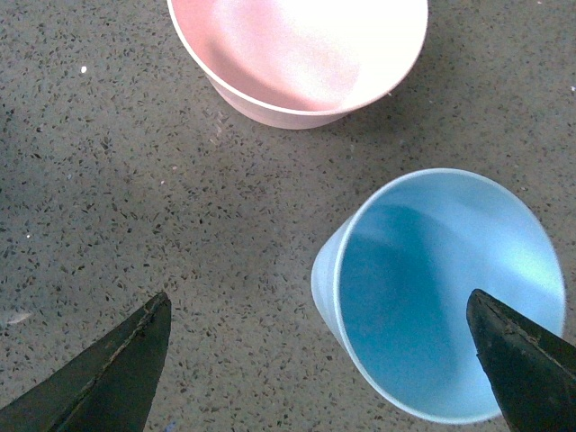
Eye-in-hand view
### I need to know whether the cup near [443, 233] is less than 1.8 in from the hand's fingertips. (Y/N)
N

